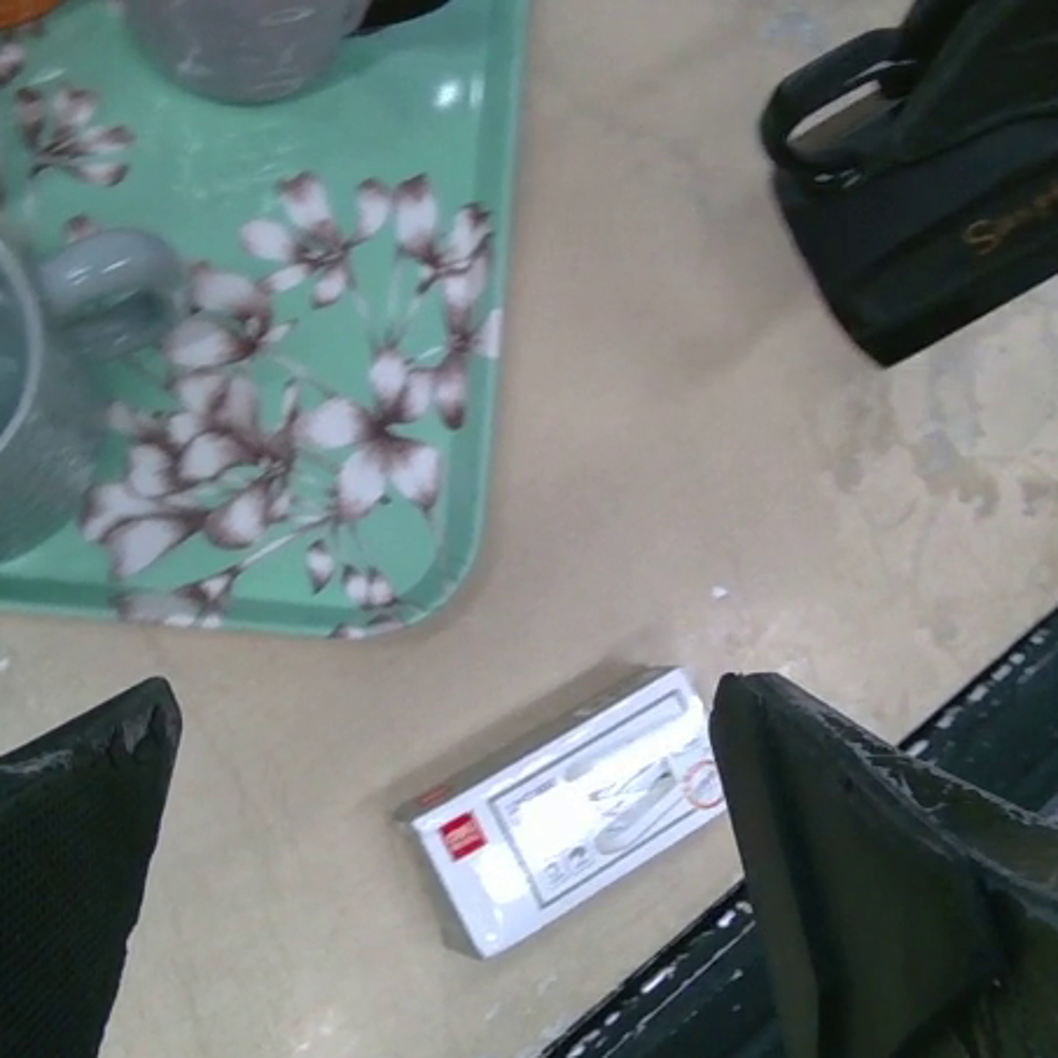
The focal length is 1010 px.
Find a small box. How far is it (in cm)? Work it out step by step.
Location: (536, 827)
Edge pixels: (536, 735), (618, 879)
Size in the image = √((618 − 536)² + (879 − 735)²) = 166 px
Real size ≈ 5.7 cm
Distance = focal length × real size / size in the image = 1010 × 5.7 / 166 = 34.7 cm
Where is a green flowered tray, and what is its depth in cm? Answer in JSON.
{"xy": [281, 517], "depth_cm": 35.6}
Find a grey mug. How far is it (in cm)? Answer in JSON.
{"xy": [239, 22], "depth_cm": 31.9}
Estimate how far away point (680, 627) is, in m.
0.40
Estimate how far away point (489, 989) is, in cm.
36.0
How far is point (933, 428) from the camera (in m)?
0.44
